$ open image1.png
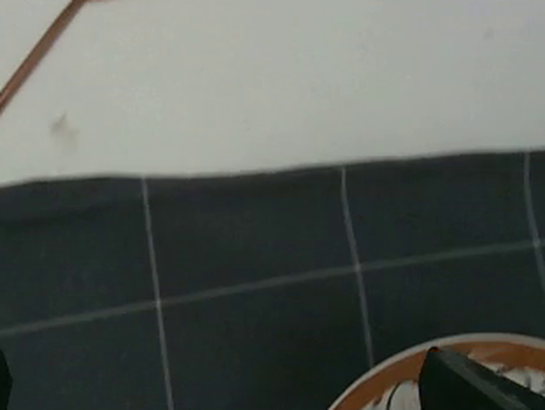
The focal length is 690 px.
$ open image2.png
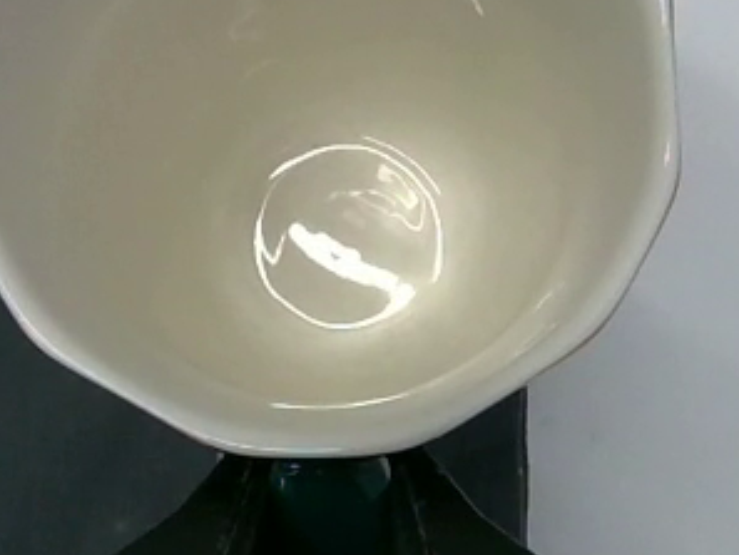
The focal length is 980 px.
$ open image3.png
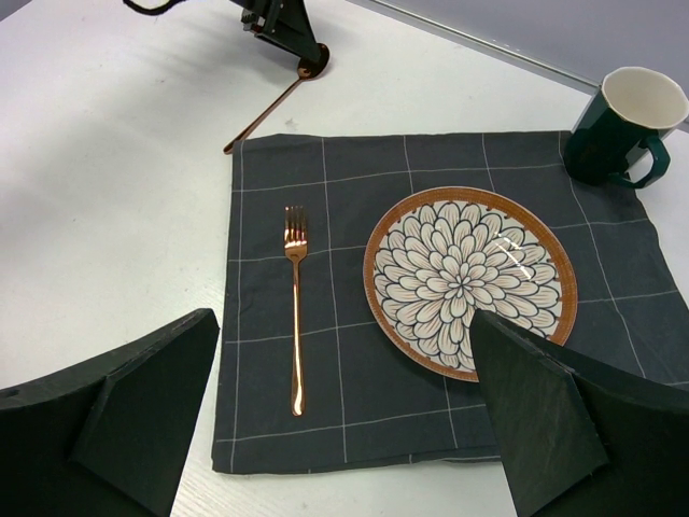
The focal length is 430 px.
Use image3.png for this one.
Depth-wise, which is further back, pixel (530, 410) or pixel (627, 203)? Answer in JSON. {"result": "pixel (627, 203)"}
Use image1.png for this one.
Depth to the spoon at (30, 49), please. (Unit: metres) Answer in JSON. {"result_m": 0.367}
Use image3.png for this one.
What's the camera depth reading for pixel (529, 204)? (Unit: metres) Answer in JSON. {"result_m": 0.482}
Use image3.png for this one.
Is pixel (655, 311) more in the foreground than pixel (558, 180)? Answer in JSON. {"result": true}
